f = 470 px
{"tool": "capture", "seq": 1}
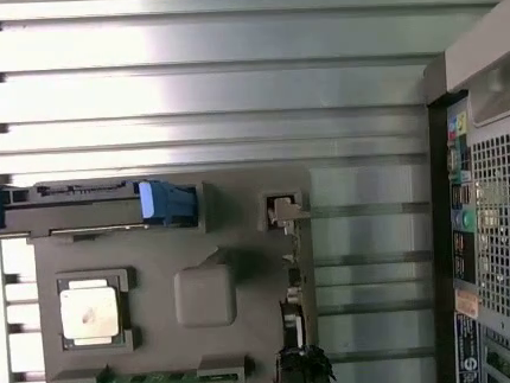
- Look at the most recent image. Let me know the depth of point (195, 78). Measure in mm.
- 380 mm
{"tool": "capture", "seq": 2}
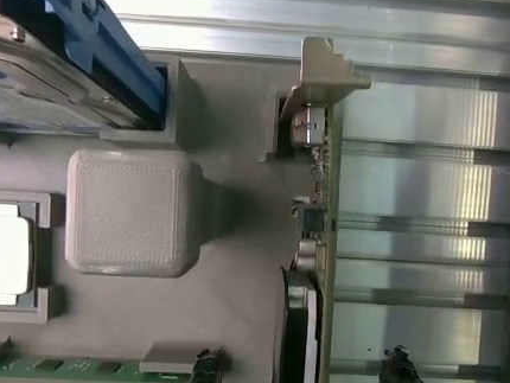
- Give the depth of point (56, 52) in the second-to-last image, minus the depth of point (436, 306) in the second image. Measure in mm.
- 142 mm
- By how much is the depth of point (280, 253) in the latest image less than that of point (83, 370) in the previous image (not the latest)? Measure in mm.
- 115 mm
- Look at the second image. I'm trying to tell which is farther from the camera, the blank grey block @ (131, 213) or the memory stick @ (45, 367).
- the memory stick
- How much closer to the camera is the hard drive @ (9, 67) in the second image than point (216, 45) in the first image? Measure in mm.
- 252 mm
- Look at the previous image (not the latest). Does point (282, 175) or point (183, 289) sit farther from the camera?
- point (282, 175)
